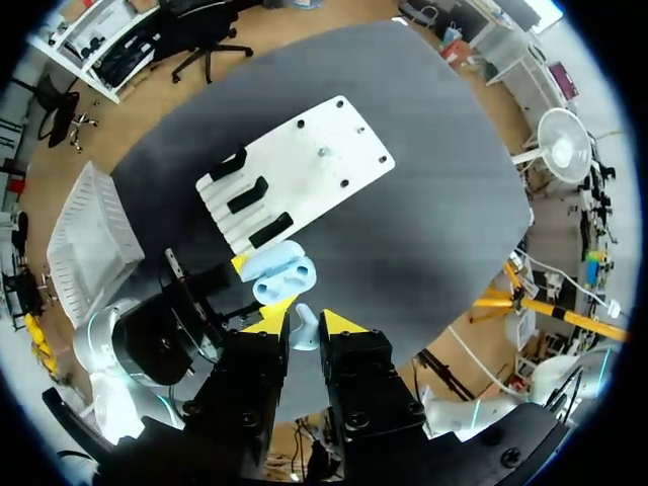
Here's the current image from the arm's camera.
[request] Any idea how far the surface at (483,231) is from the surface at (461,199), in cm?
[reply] 9.3 cm
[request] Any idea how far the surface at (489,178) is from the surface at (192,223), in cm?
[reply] 60.8 cm
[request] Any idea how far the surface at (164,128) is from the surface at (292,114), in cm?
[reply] 25.7 cm
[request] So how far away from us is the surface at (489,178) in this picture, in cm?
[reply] 34.7 cm
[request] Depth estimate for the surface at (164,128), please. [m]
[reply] 0.309 m
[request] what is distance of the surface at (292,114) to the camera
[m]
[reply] 0.321 m
